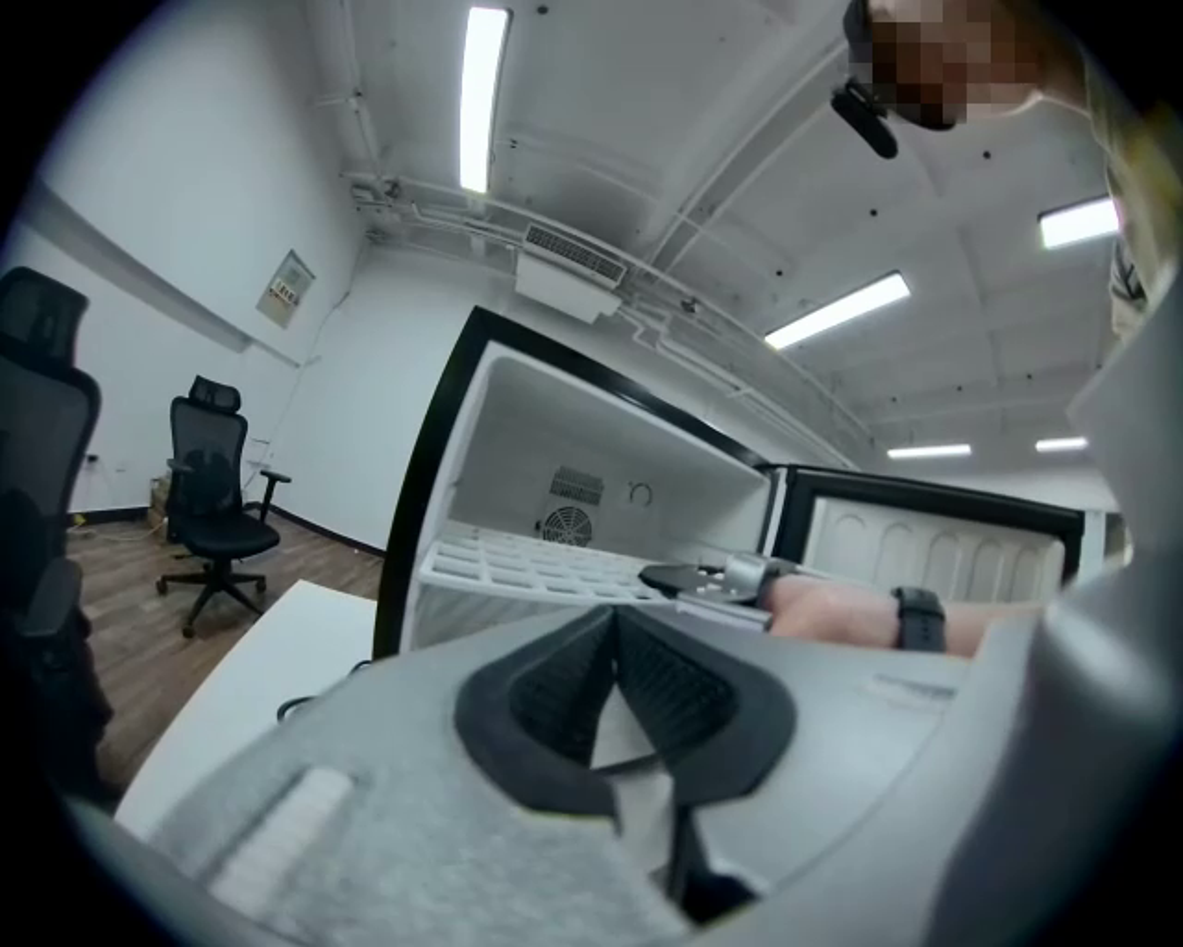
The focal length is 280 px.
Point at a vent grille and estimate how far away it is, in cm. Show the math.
Location: (573, 485)
Endpoints: (553, 478), (602, 495)
Span in pixels = √((602 - 553)² + (495 - 478)²) = 52 px
True span ≈ 8.6 cm
Depth = focal length × true span / span in pixels = 280 × 8.6 / 52 = 46.3 cm
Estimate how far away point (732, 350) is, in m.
3.004
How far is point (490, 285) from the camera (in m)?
2.499
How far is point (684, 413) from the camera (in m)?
0.274
